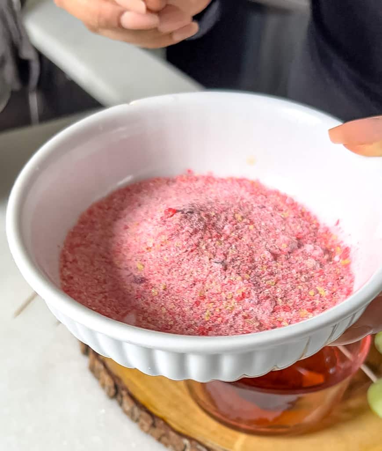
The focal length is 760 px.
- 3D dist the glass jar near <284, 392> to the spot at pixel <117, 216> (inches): 4.4
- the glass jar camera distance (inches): 13.7
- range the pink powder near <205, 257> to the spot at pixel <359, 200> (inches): 3.0
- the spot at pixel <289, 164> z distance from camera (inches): 14.8
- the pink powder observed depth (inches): 12.7
